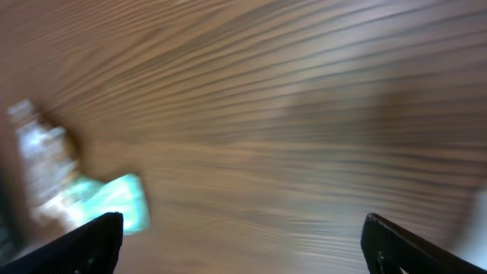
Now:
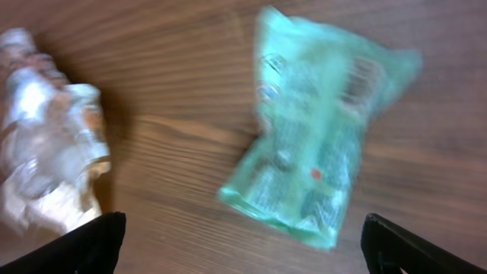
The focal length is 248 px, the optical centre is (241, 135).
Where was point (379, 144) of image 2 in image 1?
[194, 145]
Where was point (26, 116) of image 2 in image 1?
[32, 151]
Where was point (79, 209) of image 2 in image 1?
[69, 204]
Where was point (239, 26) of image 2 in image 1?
[121, 87]
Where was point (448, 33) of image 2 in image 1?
[203, 83]
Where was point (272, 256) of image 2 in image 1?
[169, 220]
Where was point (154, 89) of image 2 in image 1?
[94, 126]
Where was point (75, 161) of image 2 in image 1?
[60, 174]
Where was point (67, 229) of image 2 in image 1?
[67, 218]
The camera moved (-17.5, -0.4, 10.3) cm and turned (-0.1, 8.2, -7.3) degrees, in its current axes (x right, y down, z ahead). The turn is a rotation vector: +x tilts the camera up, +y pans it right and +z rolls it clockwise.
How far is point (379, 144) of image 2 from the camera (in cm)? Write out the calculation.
In image 1: (194, 145)
Lens distortion: small
Without the rotation = (194, 145) rotated by (0.1, -8.2, 7.3) degrees = (155, 136)
Shift in x = 155 − 379 = -224 px
Pixels from centre = 155 − 241 = -86 px
Depth = (focal length × move right − pixels from centre × move ahead) ÷ shift = (248 × (-17.5) − (-86) × 10.3) ÷ (-224) = (-4340 − (-885.8)) ÷ (-224) = -3454.2 ÷ (-224) = 15.4 cm
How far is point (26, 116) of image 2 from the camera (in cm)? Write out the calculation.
In image 1: (32, 151)
Lens distortion: small
Without the rotation = (32, 151) rotated by (0.1, -8.2, 7.3) degrees = (-38, 120)
Shift in x = -38 − 26 = -64 px
Pixels from centre = -38 − 241 = -279 px
Depth = (focal length × move right − pixels from centre × move ahead) ÷ shift = (248 × (-17.5) − (-279) × 10.3) ÷ (-64) = (-4340 − (-2873.7)) ÷ (-64) = -1466.3 ÷ (-64) = 22.9 cm
